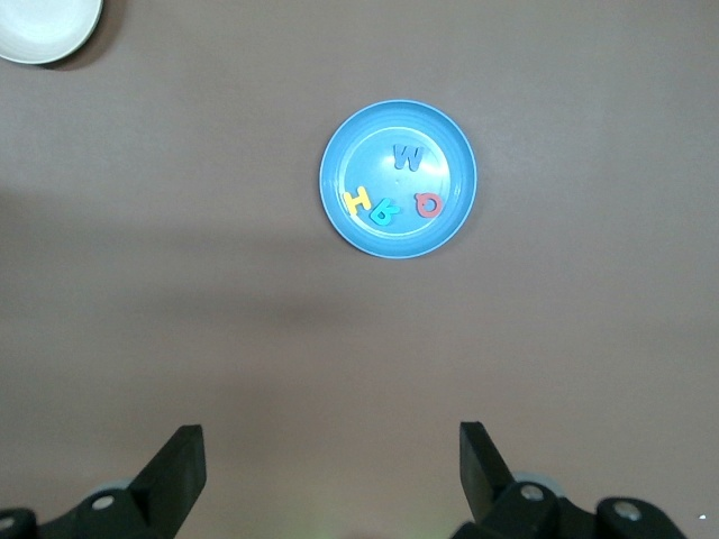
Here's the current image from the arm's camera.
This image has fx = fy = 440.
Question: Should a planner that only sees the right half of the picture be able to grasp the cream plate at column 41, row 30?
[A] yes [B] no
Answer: B

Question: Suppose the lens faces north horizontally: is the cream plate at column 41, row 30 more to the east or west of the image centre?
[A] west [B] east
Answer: A

